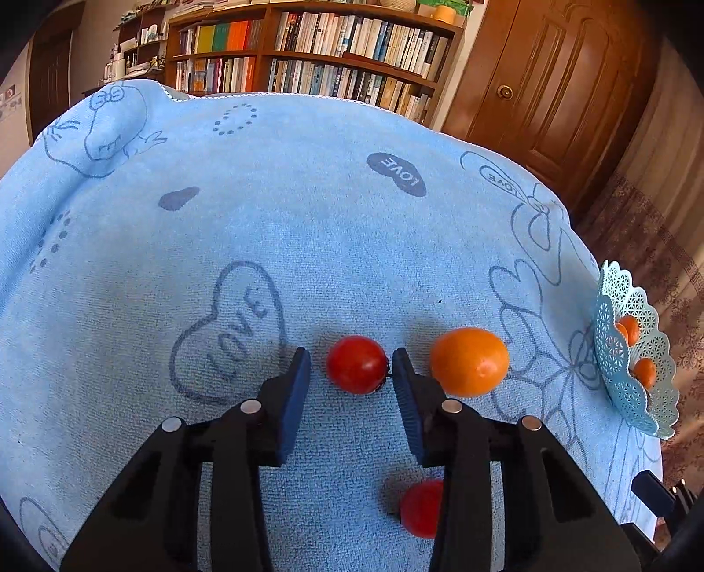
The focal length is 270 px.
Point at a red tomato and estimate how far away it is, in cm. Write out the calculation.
Position in the image: (357, 364)
Edge pixels: (327, 354), (385, 374)
Apparent size = √((385 - 327)² + (374 - 354)²) = 61 px
True size ≈ 2.7 cm
Distance from the camera = focal length · true size / apparent size = 270 · 2.7 / 61 = 12.0 cm
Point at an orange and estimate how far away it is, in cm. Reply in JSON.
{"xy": [467, 358], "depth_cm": 11.4}
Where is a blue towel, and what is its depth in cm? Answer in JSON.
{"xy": [181, 241], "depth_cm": 14.3}
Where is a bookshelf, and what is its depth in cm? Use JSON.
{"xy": [434, 88], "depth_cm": 75.6}
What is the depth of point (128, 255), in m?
0.126
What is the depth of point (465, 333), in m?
0.124
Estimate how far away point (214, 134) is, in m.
0.237
